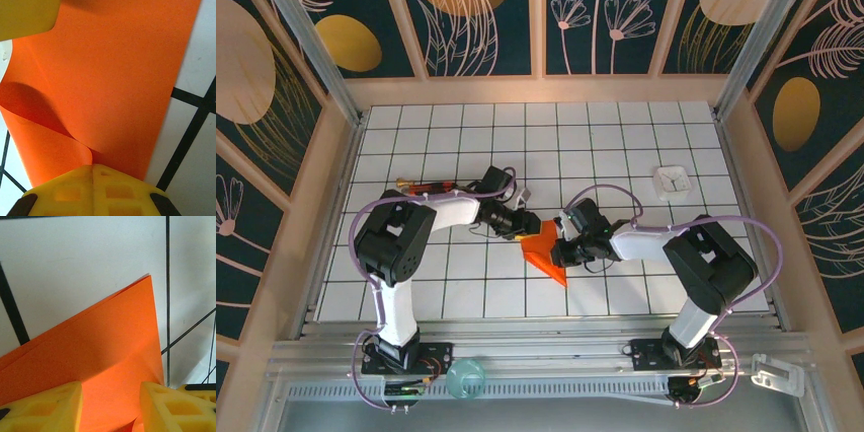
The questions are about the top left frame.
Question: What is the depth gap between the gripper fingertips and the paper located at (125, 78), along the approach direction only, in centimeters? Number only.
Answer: 1.0

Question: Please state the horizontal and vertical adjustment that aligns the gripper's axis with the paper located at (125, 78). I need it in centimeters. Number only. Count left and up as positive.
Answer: (-1.4, +4.8)

